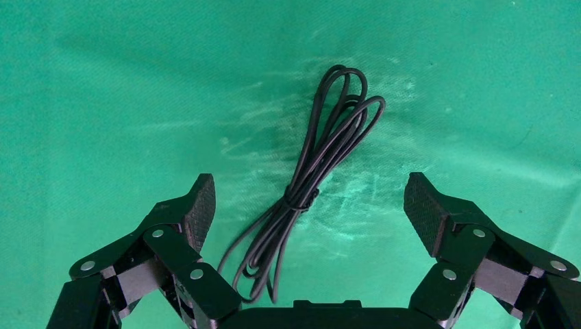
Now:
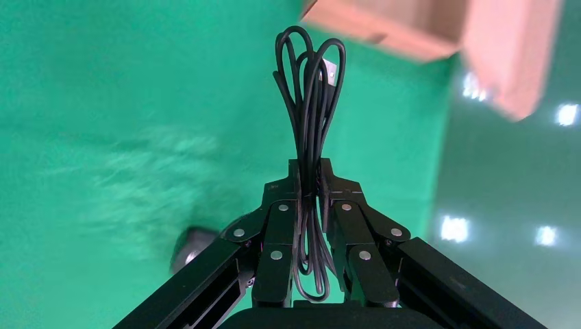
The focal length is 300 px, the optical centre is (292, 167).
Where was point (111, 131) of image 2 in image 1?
[196, 83]
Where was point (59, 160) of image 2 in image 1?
[133, 118]
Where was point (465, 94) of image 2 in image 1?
out of view
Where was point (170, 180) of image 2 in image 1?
[265, 152]
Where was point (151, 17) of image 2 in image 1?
out of view
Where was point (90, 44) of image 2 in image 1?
out of view
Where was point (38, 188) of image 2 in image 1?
[109, 151]
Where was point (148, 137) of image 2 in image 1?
[242, 93]
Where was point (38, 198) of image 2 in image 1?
[110, 164]
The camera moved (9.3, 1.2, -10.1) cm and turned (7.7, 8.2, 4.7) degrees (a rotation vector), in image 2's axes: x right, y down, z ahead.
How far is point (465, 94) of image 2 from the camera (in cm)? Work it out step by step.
In image 1: out of view, so can't triangulate
Depth by eye ≈ 52.6 cm
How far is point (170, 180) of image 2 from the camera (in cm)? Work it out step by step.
In image 1: (265, 152)
Lens distortion: small
With the camera's turn undone = (265, 152) rotated by (-7.7, -8.2, -4.7) degrees = (221, 197)
Parallax in x = 221 - 170 = 51 px
Pixels from centre = 221 - 292 = -71 px
Depth = (focal length · move right - pixels from centre · move ahead) / parallax = (300 · 9.3 - (-71) · (-10.1)) / 51 = (2790 - 717.1) / 51 = 2072.9 / 51 = 40.6 cm
